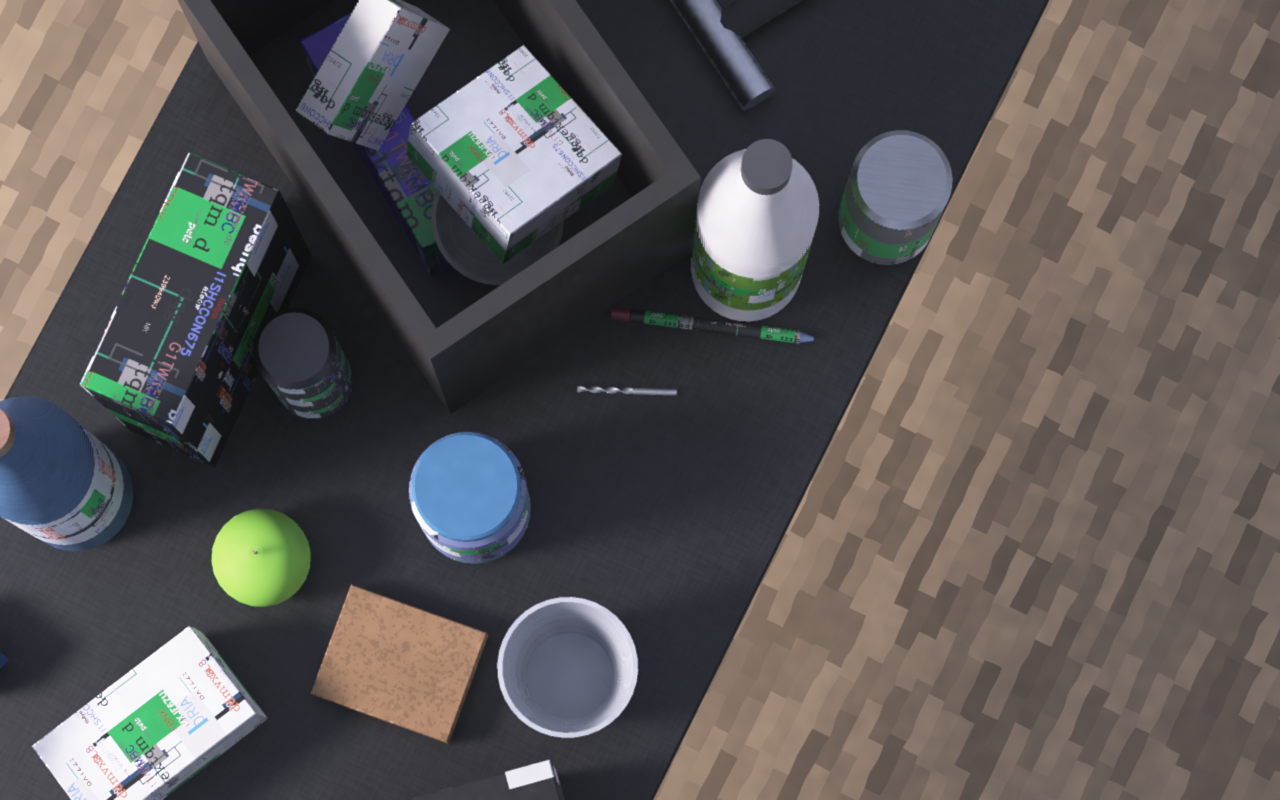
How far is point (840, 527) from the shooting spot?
9.466ft

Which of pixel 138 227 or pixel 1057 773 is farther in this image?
pixel 1057 773

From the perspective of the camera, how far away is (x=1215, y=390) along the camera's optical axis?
2908mm

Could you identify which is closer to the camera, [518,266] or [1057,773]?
[518,266]

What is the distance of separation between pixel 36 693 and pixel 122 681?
0.314 feet

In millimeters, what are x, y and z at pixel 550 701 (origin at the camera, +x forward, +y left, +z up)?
(2022, 60, -201)

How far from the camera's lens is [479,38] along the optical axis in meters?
2.095

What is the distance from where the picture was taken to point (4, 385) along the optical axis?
290.2cm

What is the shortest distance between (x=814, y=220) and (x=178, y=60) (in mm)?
1227

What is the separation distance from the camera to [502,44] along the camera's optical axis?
2.094 metres

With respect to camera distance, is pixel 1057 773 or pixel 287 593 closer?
pixel 287 593

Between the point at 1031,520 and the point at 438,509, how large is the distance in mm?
1089

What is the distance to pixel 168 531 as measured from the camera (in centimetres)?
204.2

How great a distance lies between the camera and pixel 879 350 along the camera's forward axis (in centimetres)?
291.2

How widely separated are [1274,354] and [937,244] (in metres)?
0.340

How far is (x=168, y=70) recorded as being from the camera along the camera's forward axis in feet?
9.686

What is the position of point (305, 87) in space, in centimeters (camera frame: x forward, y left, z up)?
(208.8, 23.1, 21.6)

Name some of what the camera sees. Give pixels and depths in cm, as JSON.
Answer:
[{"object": "box", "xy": [513, 154], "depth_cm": 190.9}]
